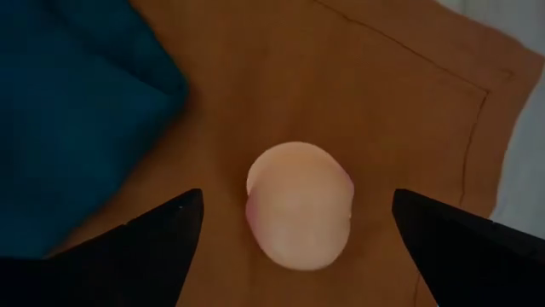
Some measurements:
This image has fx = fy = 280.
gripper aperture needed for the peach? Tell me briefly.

The estimated width of the peach is 4.8cm.

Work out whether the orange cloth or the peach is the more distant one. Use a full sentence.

Of the two, the orange cloth and the peach, the farther is the orange cloth.

